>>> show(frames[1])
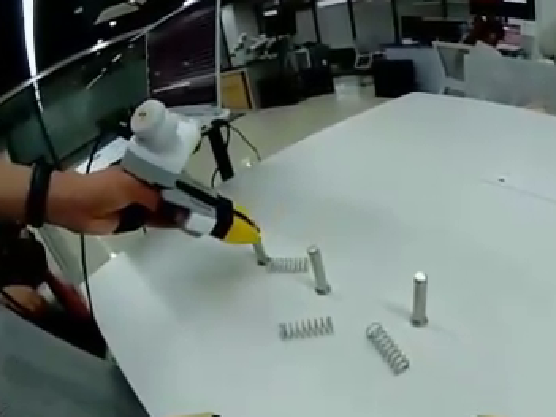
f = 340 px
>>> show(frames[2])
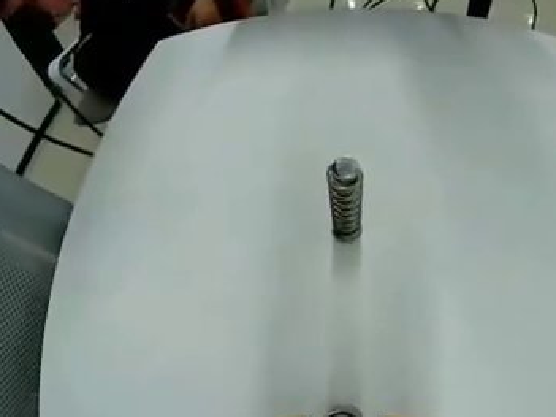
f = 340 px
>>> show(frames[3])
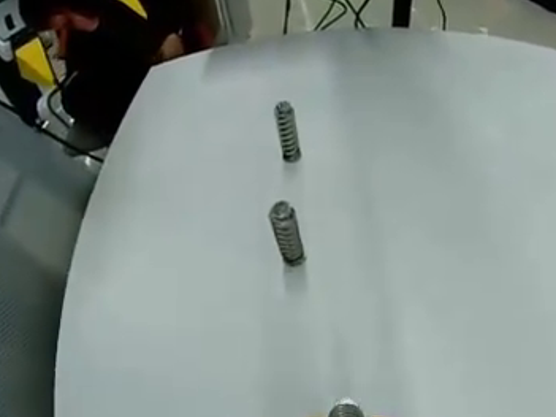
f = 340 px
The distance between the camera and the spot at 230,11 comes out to 196.1 cm.
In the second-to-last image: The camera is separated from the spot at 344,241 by 18.4 cm.
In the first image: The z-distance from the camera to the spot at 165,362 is 32.4 cm.
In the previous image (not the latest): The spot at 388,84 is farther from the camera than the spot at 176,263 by 5.0 cm.
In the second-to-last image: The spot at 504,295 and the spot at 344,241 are 9.7 cm apart.
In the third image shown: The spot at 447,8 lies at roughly 238.4 cm from the camera.
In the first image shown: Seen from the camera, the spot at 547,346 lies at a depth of 21.1 cm.
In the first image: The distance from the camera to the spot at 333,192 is 55.0 cm.
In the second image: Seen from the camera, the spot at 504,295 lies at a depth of 14.9 cm.
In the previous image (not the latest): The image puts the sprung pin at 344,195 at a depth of 14.5 cm.
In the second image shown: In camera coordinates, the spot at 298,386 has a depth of 14.9 cm.
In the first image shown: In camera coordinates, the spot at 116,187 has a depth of 31.2 cm.
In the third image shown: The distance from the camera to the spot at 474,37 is 43.6 cm.
